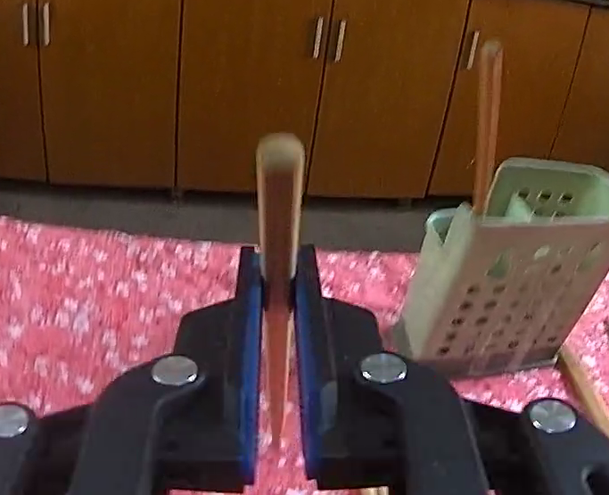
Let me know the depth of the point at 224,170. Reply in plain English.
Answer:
The camera is separated from the point at 224,170 by 154.5 cm.
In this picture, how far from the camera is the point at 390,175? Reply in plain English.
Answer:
The distance between the lens and the point at 390,175 is 163.0 cm.
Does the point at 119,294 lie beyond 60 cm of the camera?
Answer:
no
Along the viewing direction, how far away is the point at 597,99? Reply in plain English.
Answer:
Seen from the camera, the point at 597,99 lies at a depth of 156.1 cm.
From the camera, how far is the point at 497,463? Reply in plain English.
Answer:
In this image, the depth of the point at 497,463 is roughly 7.6 cm.
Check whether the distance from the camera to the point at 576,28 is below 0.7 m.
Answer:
no
